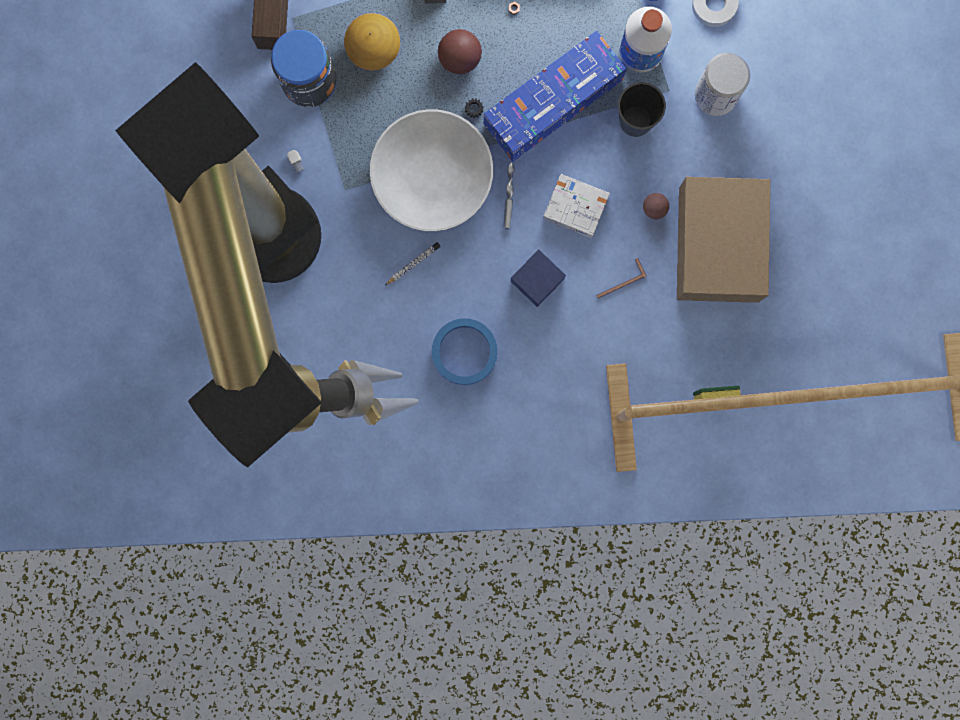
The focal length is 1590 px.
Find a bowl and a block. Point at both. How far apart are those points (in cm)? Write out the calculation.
Bowl: pixel (431, 170), depth: about 241.0 cm
Block: pixel (537, 278), depth: about 235.7 cm
Offset in the image plane: about 22.9 cm
Depth offset = 241.0 - 235.7 = 5.3 cm
Distance = sqrt(offset in the image plane^2 + depth offset^2) = sqrt(22.9^2 + 5.3^2) = 23.5 cm
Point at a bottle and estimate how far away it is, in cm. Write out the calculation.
Pixel: (645, 39)
Edge pixels: (624, 32), (666, 46)
Size in pixels = sqrt((666 - 624)^2 + (46 - 32)^2) = 44 px
Actual size: about 6.4 cm
Depth = focal length * actual size / size in pixels = 1590 * 6.4 / 44 = 231.3 cm
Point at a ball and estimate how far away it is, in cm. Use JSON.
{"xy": [656, 206], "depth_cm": 236.9}
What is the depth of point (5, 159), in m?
2.420
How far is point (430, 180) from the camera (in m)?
2.409
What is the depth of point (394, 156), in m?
2.402
